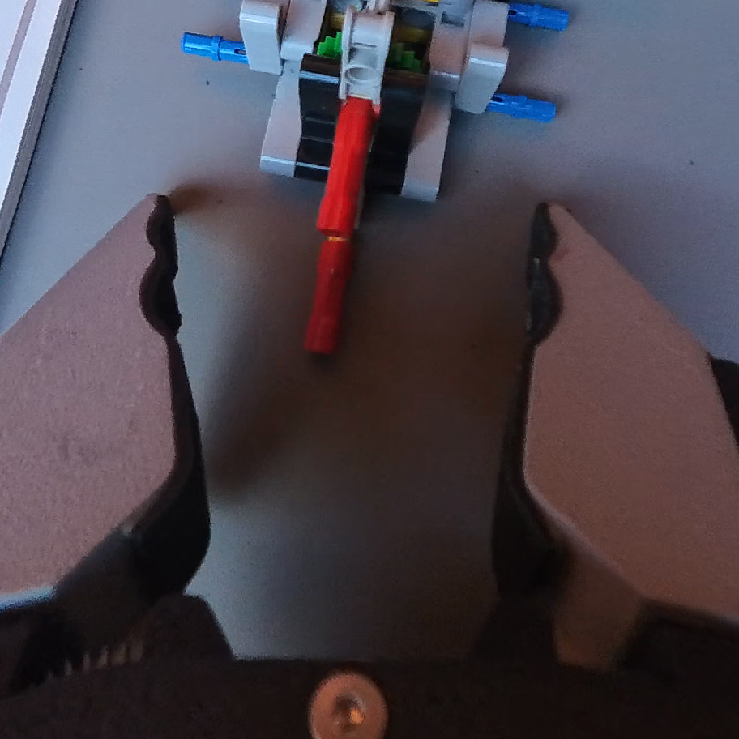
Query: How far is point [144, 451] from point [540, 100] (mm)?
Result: I'd say 125 mm.
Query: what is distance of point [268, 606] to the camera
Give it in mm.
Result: Looks like 143 mm.
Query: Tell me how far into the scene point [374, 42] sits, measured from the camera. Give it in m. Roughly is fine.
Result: Around 0.10 m.
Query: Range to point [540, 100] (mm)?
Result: 151 mm or so.
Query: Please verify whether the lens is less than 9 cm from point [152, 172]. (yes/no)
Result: no
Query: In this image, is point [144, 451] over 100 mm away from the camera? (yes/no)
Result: no
